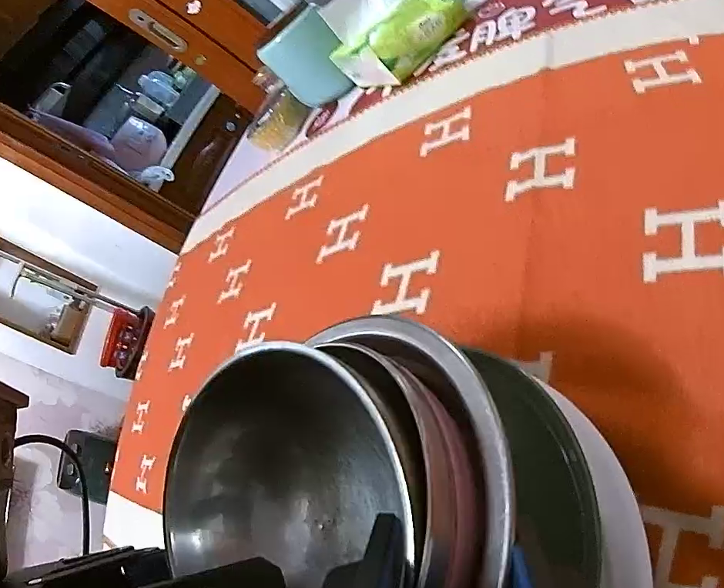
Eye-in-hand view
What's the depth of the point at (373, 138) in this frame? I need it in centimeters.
Around 44.5 cm.
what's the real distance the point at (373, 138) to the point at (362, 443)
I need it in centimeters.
Around 36.3 cm.
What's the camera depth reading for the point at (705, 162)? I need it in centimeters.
Around 19.3 cm.
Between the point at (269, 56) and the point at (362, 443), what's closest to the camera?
The point at (362, 443).
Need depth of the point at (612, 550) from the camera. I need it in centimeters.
Around 12.2 cm.
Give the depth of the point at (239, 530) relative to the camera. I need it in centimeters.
Around 16.0 cm.
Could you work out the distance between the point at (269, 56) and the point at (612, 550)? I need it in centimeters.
Around 61.2 cm.
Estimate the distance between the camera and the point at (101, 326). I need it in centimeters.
Around 160.6 cm.
